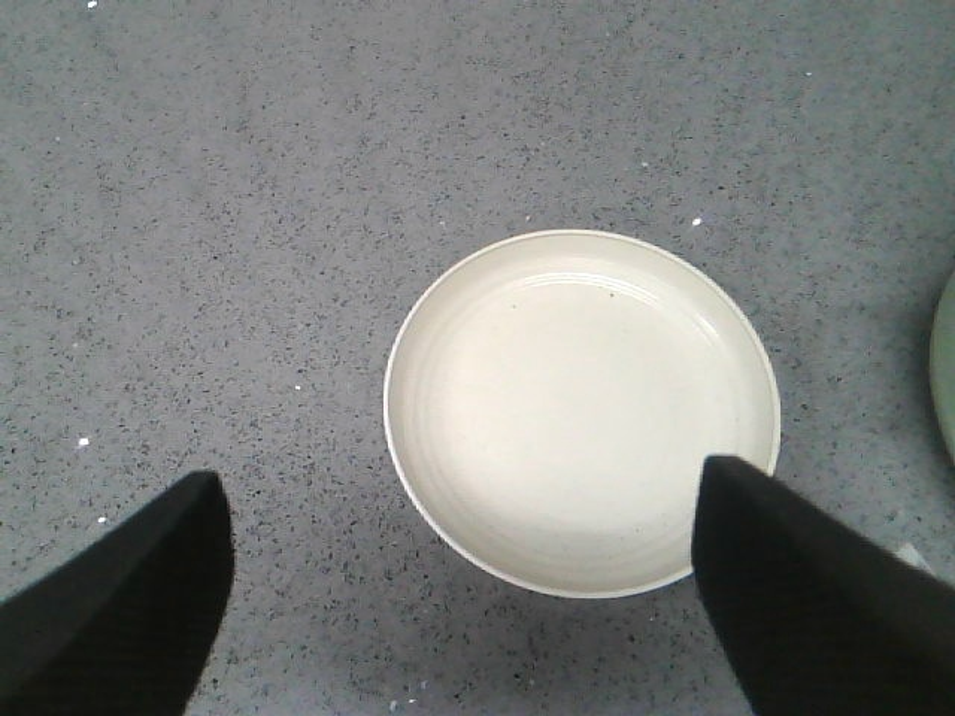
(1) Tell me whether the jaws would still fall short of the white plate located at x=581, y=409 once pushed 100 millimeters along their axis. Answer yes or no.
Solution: Yes.
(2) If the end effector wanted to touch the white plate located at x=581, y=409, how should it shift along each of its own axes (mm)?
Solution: 66 millimeters right, 108 millimeters down and 236 millimeters forward.
